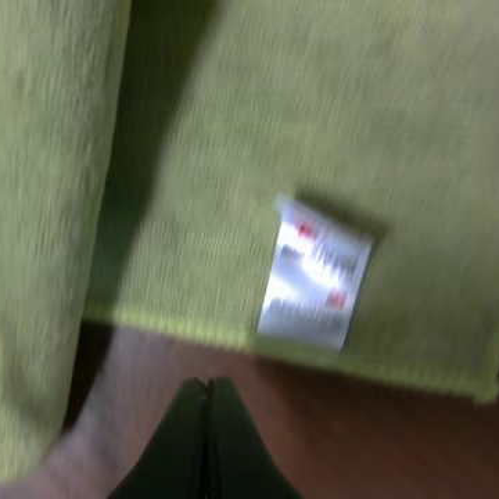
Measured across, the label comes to 21 mm.
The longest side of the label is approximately 31 mm.
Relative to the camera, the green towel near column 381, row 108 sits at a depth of 103 mm.
